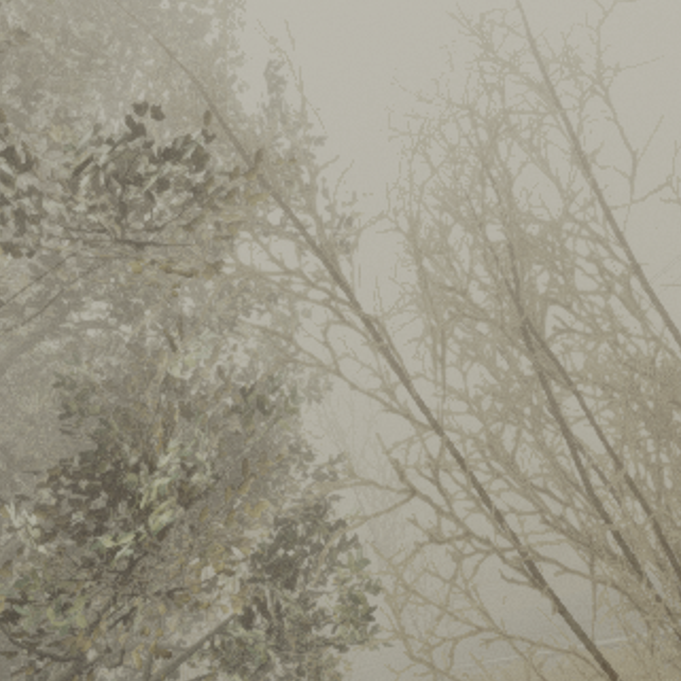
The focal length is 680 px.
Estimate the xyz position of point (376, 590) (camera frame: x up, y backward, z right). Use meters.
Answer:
(-3.36, -9.59, 0.51)

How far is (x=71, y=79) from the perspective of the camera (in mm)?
8766

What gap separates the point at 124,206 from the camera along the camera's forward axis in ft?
18.8

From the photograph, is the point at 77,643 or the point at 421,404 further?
the point at 421,404

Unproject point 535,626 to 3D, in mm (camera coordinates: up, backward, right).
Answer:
(-11963, -29700, 8323)

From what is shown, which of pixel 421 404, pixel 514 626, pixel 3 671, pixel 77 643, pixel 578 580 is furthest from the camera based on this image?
pixel 578 580

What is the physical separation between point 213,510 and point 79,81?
284 inches

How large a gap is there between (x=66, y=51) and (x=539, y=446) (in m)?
8.19

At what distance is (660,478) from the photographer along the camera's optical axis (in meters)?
7.69

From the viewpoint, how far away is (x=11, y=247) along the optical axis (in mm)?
5889

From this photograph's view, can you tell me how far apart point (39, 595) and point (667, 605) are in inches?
398

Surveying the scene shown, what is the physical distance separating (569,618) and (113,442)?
5194mm

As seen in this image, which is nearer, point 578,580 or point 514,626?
point 514,626

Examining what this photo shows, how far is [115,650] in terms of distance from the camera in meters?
12.3

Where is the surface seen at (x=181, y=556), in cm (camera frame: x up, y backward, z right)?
(-216, -716, -161)

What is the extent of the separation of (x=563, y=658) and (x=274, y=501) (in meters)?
14.4

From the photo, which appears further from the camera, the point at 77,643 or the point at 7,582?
the point at 7,582

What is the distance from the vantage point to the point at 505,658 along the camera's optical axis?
26848 mm

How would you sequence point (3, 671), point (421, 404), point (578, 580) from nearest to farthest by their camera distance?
point (421, 404), point (3, 671), point (578, 580)

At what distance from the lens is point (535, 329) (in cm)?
854

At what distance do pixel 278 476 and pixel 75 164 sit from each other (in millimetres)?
8616
